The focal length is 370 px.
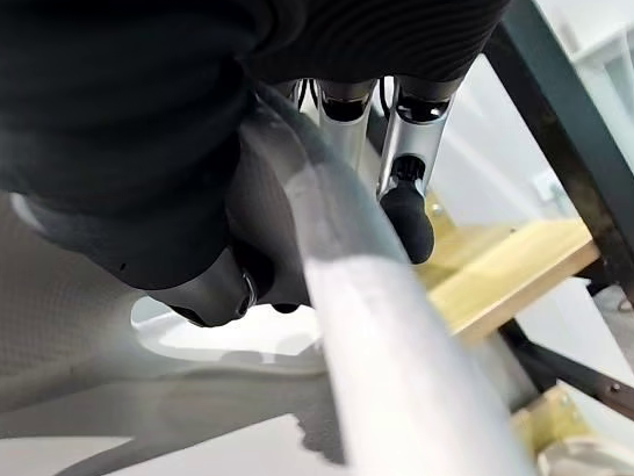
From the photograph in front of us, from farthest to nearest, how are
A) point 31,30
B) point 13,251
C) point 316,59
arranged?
point 13,251, point 316,59, point 31,30

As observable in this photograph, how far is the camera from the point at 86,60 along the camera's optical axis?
4.5 cm

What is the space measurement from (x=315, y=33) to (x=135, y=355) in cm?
13.7

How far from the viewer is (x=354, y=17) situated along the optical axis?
0.219 ft

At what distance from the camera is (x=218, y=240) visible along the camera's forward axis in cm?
7.6

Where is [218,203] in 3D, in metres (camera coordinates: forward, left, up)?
(0.071, 0.019, 0.006)

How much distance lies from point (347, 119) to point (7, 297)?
124 millimetres

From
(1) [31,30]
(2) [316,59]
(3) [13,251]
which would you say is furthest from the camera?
(3) [13,251]

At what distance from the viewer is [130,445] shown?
0.122 meters

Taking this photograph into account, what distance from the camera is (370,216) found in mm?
62

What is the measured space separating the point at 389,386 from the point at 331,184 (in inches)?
1.34

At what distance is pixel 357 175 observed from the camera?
0.225 ft

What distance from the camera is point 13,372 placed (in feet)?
0.382

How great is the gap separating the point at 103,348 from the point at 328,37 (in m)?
0.130

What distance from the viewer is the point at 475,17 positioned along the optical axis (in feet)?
0.230

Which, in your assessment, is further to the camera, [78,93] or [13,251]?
[13,251]

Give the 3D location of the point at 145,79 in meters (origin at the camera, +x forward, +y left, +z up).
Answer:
(0.049, 0.022, 0.020)

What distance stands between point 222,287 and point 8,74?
52 millimetres

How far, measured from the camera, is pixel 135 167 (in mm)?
55

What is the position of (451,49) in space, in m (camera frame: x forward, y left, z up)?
(0.078, -0.027, 0.038)

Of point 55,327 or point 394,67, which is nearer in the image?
point 394,67

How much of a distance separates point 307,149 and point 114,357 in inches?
4.76

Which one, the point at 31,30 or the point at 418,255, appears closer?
the point at 31,30
